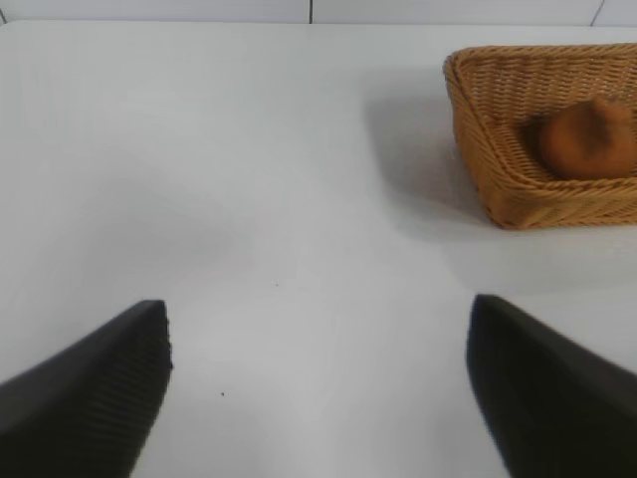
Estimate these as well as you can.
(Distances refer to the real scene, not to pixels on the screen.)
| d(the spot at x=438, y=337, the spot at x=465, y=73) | 26 centimetres. |
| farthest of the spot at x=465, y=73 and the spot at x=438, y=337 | The spot at x=465, y=73. |
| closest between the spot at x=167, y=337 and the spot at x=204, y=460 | The spot at x=167, y=337. |
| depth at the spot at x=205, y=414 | 33 centimetres. |
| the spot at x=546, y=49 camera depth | 51 centimetres. |
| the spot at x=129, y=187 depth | 47 centimetres. |
